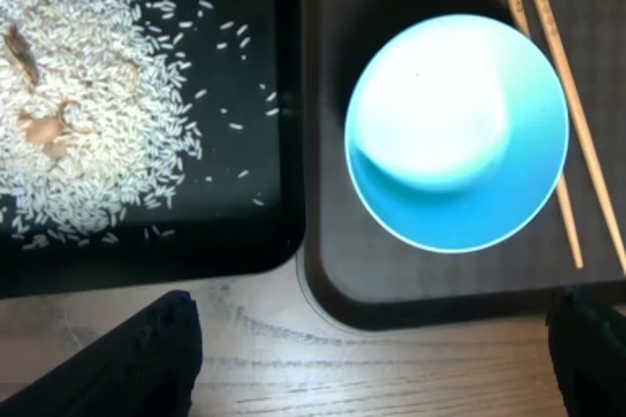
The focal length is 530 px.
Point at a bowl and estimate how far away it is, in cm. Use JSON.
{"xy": [458, 112], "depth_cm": 30.9}
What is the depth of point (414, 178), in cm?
30.9
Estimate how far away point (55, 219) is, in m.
0.268
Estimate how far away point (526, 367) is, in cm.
34.5
